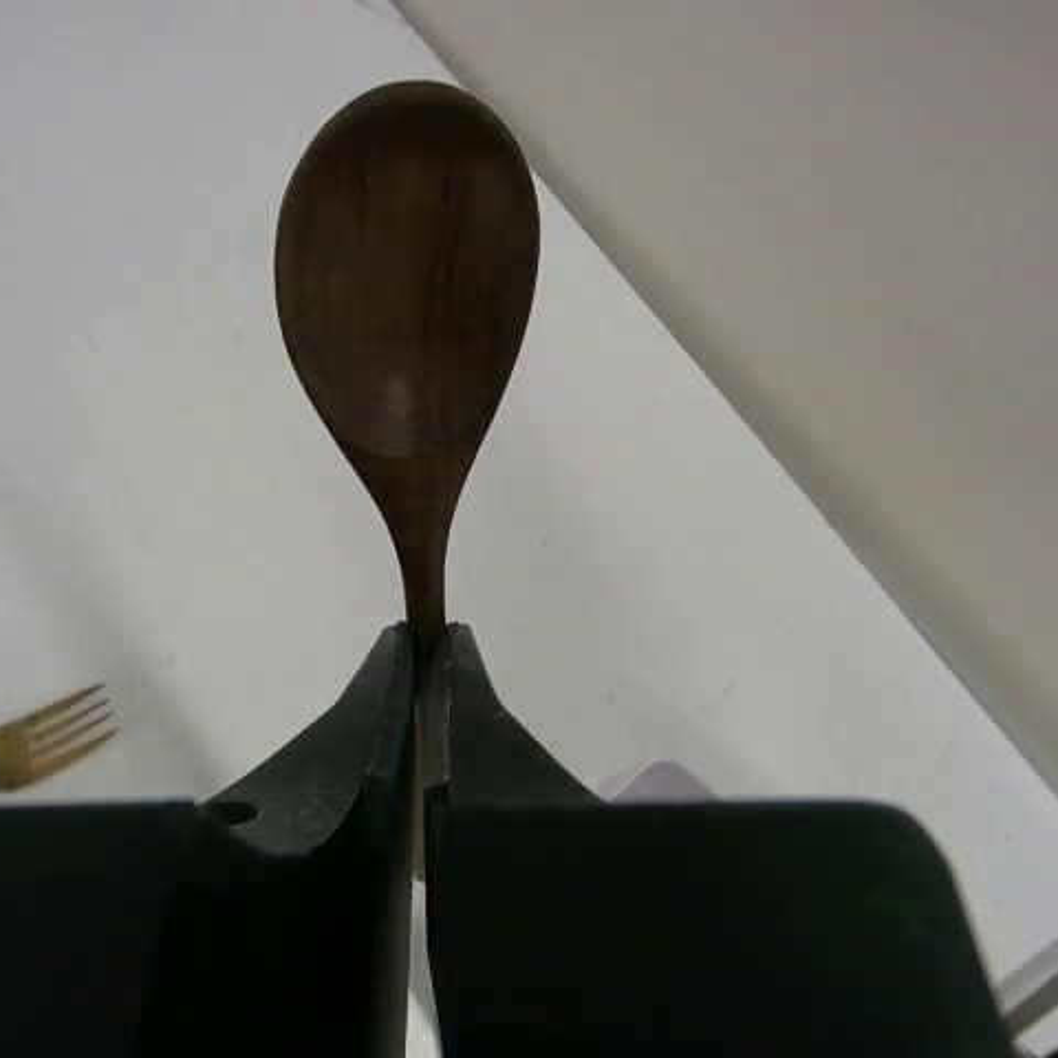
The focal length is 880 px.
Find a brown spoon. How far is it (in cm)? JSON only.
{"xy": [406, 225], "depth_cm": 10.4}
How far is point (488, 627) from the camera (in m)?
0.376
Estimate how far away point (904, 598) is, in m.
0.444
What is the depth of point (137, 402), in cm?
38.3
